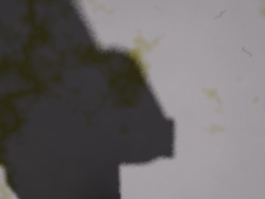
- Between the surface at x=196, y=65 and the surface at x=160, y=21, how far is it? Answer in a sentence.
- A string stretched from the surface at x=160, y=21 to the surface at x=196, y=65 would measure 0.8 inches.
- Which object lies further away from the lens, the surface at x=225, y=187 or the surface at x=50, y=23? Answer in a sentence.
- Between the surface at x=50, y=23 and the surface at x=225, y=187, the one that lies farther from the camera is the surface at x=225, y=187.
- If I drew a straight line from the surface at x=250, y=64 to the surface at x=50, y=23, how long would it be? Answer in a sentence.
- The segment joining the surface at x=250, y=64 and the surface at x=50, y=23 has a length of 2.9 inches.
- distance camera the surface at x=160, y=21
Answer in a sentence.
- The camera is separated from the surface at x=160, y=21 by 4.1 inches.
